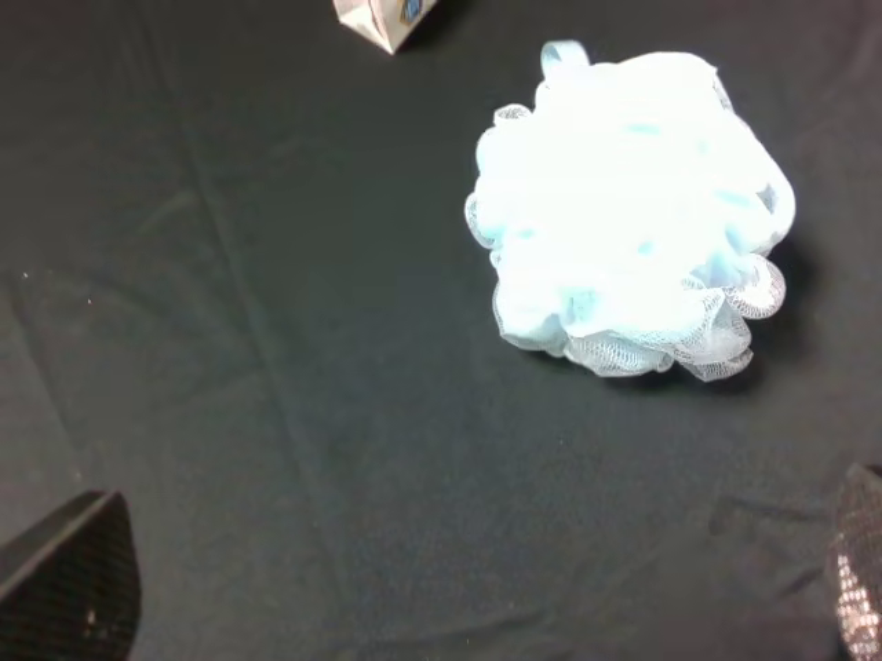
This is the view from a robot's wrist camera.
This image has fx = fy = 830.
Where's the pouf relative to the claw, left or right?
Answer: right
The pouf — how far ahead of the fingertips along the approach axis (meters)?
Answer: 0.219
